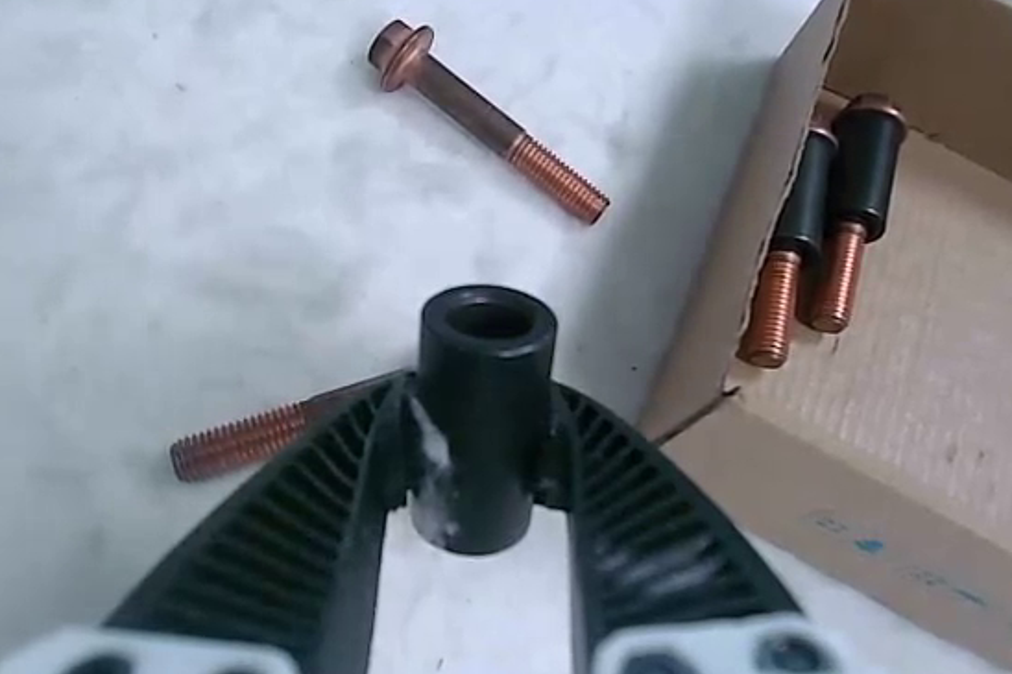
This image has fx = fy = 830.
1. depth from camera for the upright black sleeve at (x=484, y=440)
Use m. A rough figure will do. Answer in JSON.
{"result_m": 0.12}
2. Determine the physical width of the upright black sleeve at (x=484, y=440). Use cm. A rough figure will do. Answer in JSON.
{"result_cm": 2}
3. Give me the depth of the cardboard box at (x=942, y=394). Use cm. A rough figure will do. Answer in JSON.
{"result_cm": 22}
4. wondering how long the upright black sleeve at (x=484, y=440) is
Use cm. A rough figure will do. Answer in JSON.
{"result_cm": 4}
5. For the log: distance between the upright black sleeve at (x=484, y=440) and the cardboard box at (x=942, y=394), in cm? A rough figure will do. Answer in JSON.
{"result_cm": 16}
